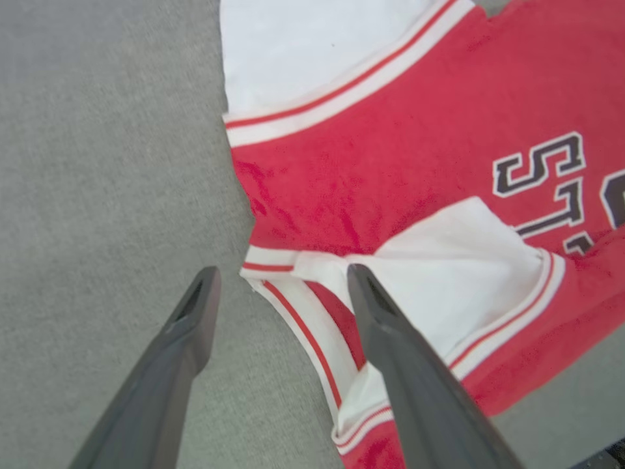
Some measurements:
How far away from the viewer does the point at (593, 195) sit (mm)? about 205 mm
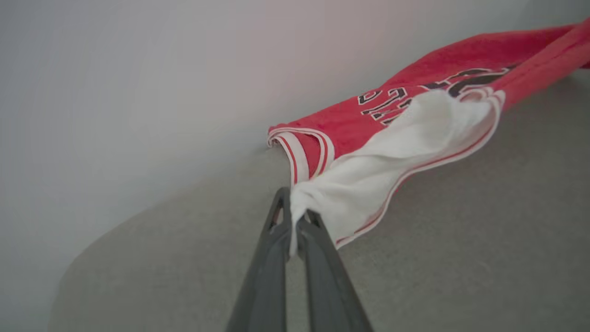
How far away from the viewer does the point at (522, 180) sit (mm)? about 230 mm
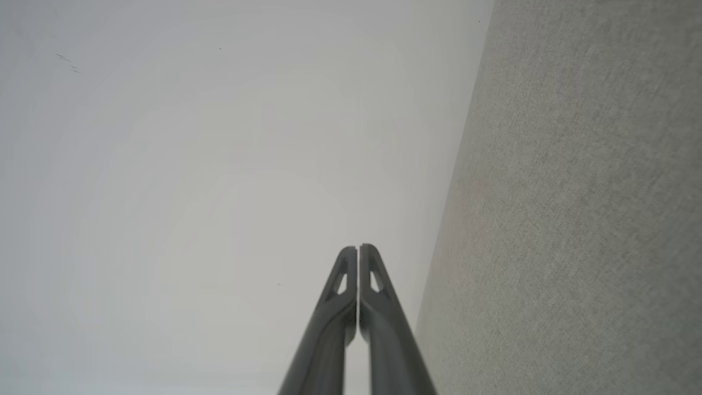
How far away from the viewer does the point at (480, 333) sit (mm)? about 278 mm
